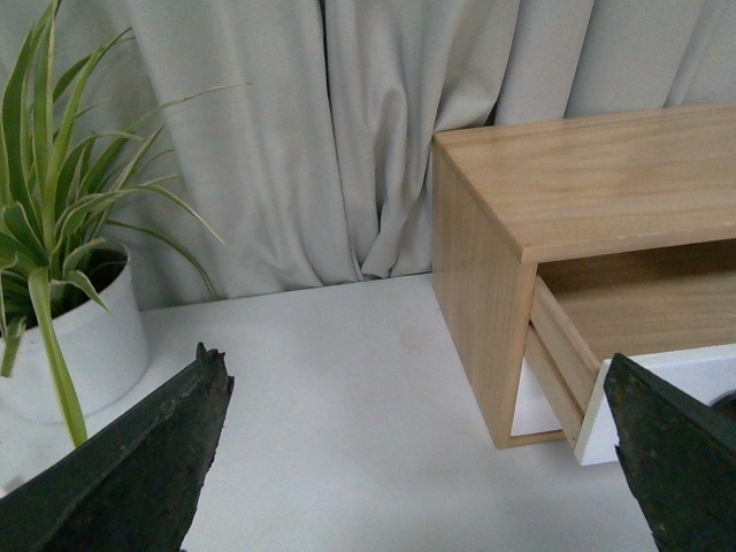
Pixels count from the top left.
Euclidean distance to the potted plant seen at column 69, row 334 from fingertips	41 centimetres
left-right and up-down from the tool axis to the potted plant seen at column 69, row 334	left: 28 centimetres; down: 18 centimetres
